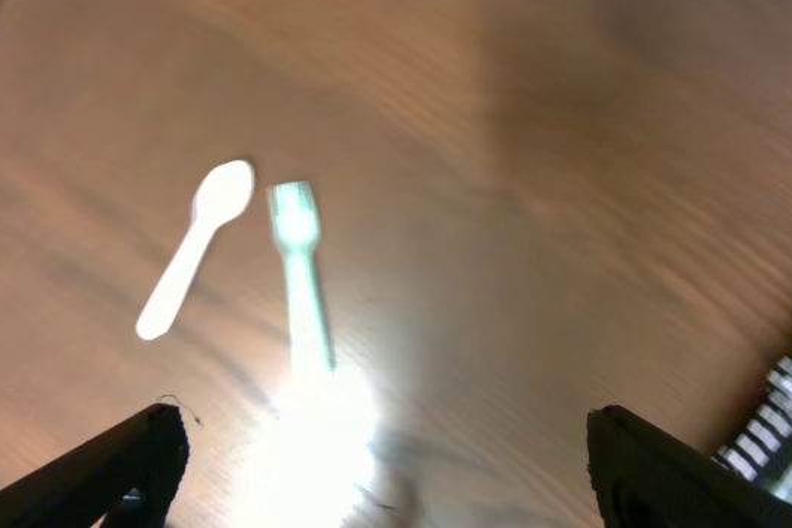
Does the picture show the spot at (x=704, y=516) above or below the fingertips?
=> below
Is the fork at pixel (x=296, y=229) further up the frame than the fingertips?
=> yes
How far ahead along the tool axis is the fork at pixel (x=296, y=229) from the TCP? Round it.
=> 0.29 m
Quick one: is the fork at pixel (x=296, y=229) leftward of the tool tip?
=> yes
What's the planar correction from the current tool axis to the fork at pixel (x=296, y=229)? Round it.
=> 0.07 m left; 0.08 m down
